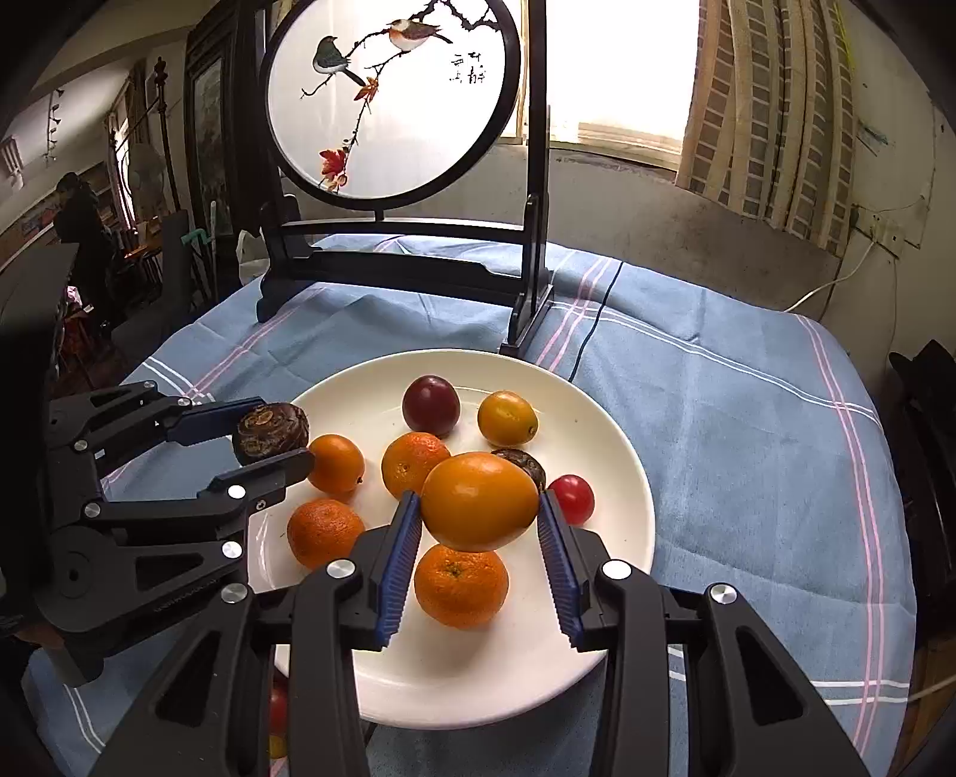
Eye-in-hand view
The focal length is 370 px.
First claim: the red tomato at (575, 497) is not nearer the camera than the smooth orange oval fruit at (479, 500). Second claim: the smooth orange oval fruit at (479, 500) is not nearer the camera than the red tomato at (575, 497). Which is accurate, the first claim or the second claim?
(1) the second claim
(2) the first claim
2
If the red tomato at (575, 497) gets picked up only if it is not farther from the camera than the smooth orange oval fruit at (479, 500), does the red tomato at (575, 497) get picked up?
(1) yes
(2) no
2
